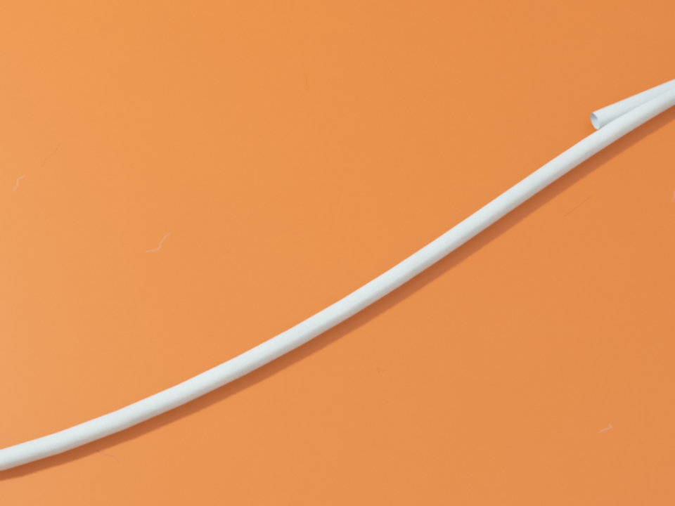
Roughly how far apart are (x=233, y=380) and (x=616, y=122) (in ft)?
0.53

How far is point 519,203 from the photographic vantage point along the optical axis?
1.571ft

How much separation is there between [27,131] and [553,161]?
184 mm

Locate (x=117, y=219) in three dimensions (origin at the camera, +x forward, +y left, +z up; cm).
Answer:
(47.8, 7.5, 1.1)

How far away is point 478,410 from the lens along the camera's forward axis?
453 millimetres

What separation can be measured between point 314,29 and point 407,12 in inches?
1.37

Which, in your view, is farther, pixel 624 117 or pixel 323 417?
pixel 624 117

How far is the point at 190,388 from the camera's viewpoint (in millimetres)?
447

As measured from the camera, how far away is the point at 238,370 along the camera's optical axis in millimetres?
451

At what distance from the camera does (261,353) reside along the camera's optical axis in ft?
1.49

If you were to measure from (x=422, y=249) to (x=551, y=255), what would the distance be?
0.04 meters

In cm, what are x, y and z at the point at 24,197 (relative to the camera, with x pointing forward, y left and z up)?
(48.1, 10.8, 1.9)

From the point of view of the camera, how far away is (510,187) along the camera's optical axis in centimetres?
48.5

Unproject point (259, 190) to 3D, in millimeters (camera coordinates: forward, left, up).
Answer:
(483, 27, 22)

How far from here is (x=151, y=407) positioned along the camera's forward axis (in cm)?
44.5

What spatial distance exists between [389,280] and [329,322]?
25 mm

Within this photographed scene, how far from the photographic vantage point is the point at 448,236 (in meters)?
0.47

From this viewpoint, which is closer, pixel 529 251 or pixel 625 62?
pixel 529 251

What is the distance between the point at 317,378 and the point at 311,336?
1.4 centimetres

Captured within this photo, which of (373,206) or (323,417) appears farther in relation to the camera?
(373,206)

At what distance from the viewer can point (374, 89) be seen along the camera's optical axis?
500mm
